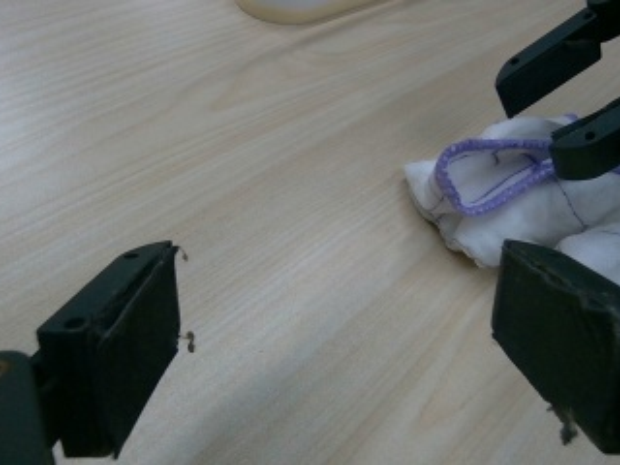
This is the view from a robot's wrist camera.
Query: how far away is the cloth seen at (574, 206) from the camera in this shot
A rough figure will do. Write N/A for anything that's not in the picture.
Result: ~166mm
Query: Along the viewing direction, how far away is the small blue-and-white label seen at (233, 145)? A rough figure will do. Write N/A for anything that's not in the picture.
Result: N/A
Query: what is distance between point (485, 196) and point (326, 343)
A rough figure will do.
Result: ~87mm
